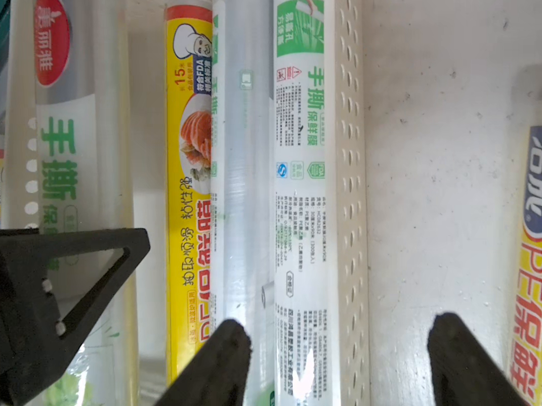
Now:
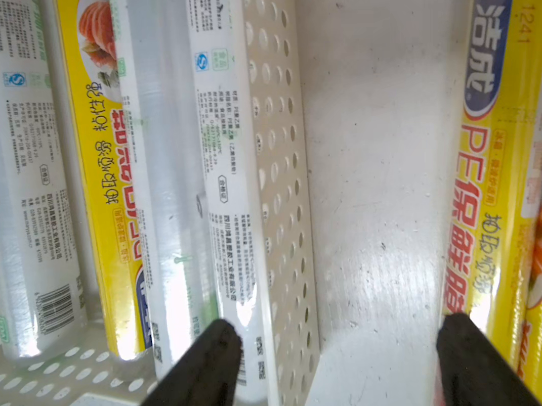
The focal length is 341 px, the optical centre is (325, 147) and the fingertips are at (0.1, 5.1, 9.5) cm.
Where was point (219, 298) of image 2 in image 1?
[277, 390]
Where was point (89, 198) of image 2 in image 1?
[168, 278]
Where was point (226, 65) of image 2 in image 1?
[302, 175]
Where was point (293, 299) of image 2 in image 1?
[353, 401]
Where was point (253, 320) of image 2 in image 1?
out of view
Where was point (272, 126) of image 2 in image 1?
[345, 232]
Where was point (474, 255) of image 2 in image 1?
[539, 378]
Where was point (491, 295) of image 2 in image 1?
out of view
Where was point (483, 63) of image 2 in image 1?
out of view
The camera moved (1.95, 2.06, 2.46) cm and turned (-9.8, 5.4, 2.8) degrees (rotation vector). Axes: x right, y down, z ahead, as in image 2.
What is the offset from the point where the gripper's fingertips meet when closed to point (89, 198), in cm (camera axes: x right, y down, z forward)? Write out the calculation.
In image 1: (168, 278)
Lens distortion: small
Corrected for the turn = (168, 278) rotated by (9.8, -5.4, -2.8) degrees = (142, 227)
Disparity in x = 142 − 89 = 53 px
Pixels from centre = 142 − 325 = -183 px
Depth = (focal length × move right − pixels from centre × move ahead) / disparity = (341 × 1.95 − (-183) × 2.46) / 53 = (664.95 − (-450.18)) / 53 = 1115.13 / 53 = 21.0 cm
Right of the camera ≈ -14.6 cm
Down from the camera ≈ 2.9 cm
Offset = (right, down, depth) − fingertips = (-14.6, 2.9, 21.0) − (0.1, 5.1, 9.5) = (-14.7, -2.2, 11.5) cm
Would the fingertips close on that exact spot? no
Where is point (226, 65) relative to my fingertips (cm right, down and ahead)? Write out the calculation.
In image 1: (302, 175)
Lens distortion: small, but non-square pixels can throw off triangulation
Depth ≈ 17.0 cm
Right of the camera ≈ -4.9 cm
Down from the camera ≈ -3.8 cm
Offset = (right, down, depth) − fingertips = (-4.9, -3.8, 17.0) − (0.1, 5.1, 9.5) = (-5.0, -8.9, 7.5) cm
Would the fingertips close on that exact spot? no
